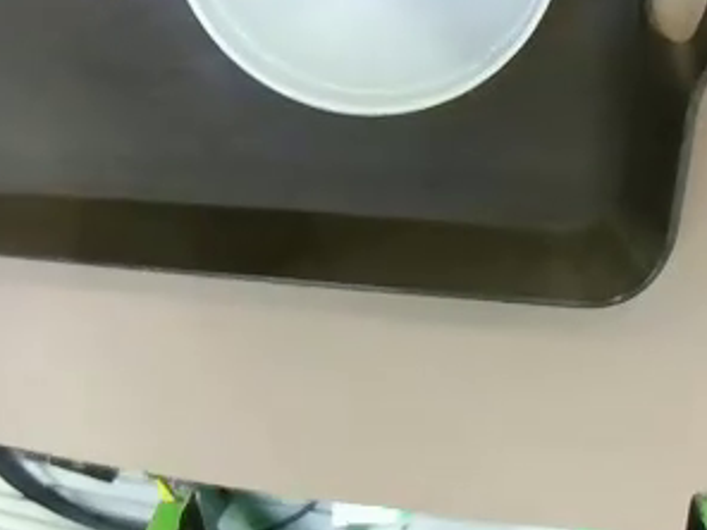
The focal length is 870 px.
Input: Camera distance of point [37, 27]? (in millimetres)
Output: ~325 mm
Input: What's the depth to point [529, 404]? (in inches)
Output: ~14.8 in
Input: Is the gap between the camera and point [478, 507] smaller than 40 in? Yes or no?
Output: Yes
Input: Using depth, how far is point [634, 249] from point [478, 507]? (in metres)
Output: ~0.178 m
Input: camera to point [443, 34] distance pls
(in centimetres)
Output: ~24.6 cm
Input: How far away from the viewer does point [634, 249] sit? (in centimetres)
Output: ~30.3 cm
